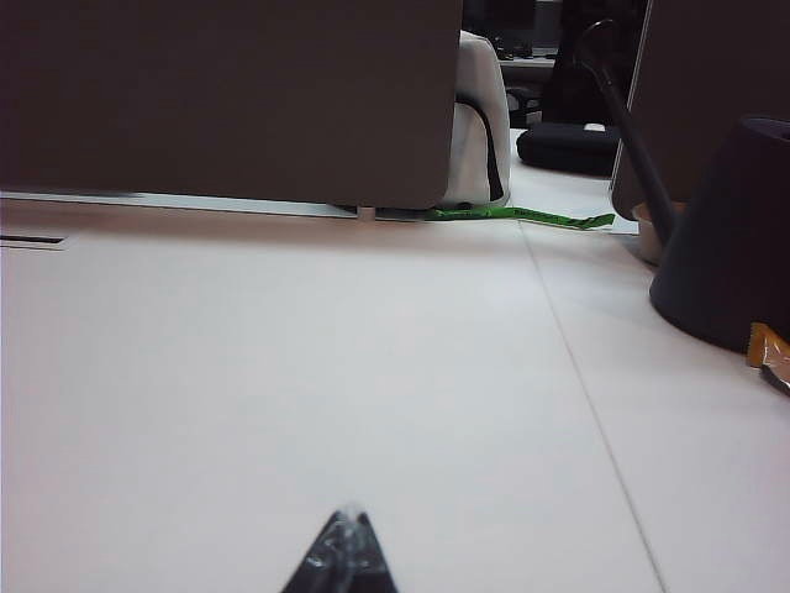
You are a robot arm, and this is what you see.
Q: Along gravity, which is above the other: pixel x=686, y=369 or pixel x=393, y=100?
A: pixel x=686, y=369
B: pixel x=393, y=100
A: B
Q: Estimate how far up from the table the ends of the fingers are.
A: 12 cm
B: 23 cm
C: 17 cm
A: C
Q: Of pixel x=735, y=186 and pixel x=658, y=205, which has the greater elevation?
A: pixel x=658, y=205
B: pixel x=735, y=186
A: B
